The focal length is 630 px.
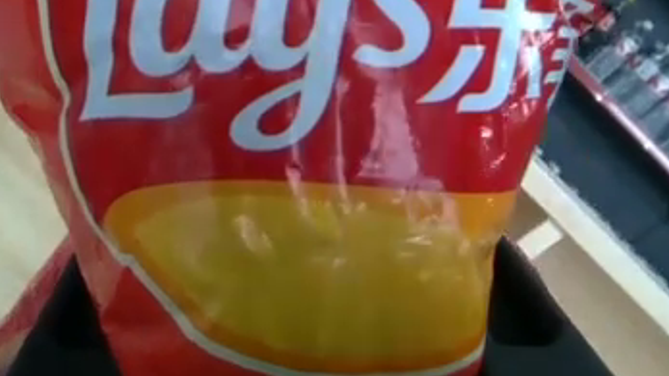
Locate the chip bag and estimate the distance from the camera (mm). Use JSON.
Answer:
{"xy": [295, 87], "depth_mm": 61}

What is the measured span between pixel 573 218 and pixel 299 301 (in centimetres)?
46.3

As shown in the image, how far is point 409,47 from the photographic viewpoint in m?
0.063

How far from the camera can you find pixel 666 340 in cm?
60.1

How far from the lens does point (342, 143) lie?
0.208ft

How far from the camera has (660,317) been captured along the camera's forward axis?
1.763ft

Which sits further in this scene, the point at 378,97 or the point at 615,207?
the point at 615,207

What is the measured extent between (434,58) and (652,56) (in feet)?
6.437

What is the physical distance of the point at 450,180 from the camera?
0.223ft

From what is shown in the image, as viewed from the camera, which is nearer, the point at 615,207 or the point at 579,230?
the point at 579,230

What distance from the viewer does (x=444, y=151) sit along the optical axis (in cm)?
6.7

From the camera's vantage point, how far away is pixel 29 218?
0.971ft

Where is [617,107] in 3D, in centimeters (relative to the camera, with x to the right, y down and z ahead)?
(75.9, -22.2, 184.5)

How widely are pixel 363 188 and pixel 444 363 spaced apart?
0.024 m

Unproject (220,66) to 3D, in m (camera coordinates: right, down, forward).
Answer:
(-0.011, -0.012, 0.059)

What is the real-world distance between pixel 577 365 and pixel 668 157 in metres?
1.951

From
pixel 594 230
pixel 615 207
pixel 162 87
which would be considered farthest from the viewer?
pixel 615 207

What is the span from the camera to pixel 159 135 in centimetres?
6.0
